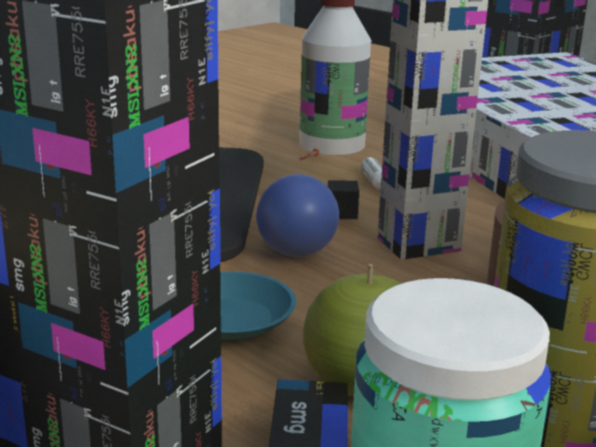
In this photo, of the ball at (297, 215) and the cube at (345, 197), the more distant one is the cube.
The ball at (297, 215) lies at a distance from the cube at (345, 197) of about 9.9 centimetres.
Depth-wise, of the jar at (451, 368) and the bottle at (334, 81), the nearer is the jar.
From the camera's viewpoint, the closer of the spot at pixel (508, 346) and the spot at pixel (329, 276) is the spot at pixel (508, 346).
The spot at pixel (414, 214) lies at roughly 60.9 centimetres from the camera.
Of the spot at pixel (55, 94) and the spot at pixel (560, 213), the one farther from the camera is the spot at pixel (560, 213).
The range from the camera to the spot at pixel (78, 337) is 30.3 centimetres.
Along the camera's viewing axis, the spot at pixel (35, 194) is 28.9 centimetres out.
